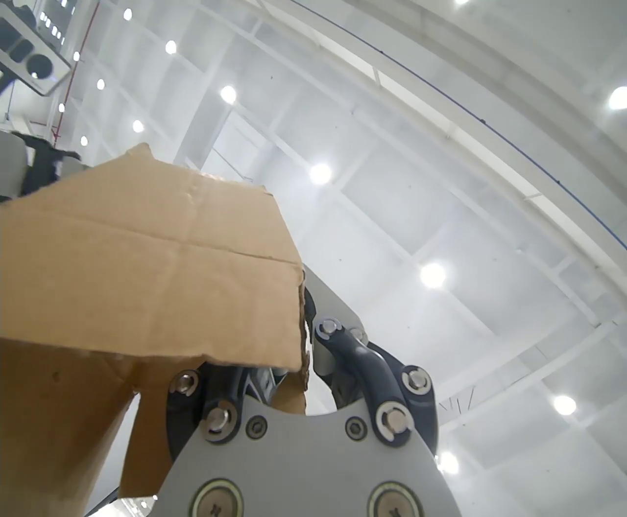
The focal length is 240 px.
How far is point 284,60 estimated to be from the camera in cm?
491.1

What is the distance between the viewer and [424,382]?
0.243ft

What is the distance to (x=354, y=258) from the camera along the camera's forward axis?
227.15 inches

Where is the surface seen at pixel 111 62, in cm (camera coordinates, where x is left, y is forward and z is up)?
(520.2, 569.1, 543.2)

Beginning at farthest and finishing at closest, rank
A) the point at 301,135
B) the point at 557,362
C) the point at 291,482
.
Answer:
the point at 301,135 → the point at 557,362 → the point at 291,482

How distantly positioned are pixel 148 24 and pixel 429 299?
942.4 centimetres

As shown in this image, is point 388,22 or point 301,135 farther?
point 301,135

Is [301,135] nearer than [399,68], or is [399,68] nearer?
[399,68]

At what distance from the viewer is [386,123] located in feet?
15.337

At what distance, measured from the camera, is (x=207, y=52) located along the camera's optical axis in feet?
17.202

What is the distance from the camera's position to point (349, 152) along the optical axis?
16.979 ft

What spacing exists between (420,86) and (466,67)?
825mm

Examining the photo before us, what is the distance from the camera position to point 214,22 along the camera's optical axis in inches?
196.06

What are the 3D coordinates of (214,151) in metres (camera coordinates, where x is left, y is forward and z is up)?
(2.422, 6.138, 3.018)

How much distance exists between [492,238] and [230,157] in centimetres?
620.3

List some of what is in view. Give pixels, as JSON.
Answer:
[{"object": "carton", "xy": [147, 269]}]

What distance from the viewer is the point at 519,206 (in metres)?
4.044

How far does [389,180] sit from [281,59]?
11.648ft
